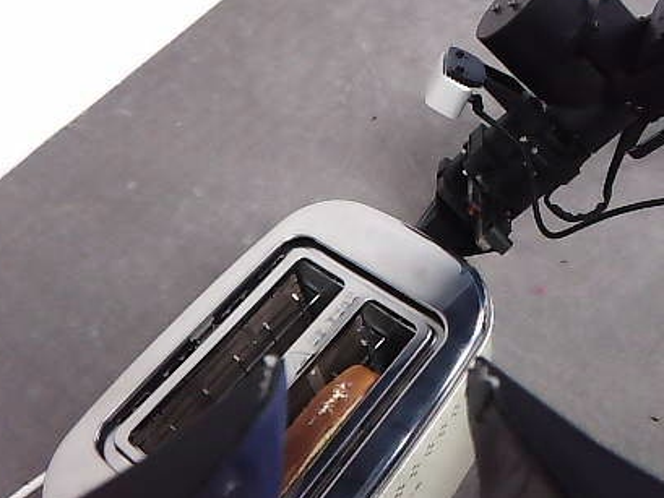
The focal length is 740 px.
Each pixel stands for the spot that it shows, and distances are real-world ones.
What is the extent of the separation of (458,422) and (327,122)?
0.421m

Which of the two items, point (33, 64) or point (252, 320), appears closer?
point (252, 320)

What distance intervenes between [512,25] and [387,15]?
1.554ft

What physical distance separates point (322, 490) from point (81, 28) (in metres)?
0.619

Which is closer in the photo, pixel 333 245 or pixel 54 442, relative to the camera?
pixel 333 245

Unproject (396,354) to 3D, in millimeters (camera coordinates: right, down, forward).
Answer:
(37, 60, 419)

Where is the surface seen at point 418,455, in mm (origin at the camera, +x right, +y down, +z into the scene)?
(44, 106, 380)

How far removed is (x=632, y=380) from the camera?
1.796 ft

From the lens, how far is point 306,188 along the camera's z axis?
0.716 meters

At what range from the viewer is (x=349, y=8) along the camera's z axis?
0.869 m

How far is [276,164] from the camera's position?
2.434ft

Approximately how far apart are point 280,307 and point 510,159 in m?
0.170

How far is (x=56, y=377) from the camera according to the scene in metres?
0.639

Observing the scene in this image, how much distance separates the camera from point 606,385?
550 millimetres

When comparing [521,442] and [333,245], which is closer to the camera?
[521,442]

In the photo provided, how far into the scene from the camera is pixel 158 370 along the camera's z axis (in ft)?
1.360

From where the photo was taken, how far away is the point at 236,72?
0.837m
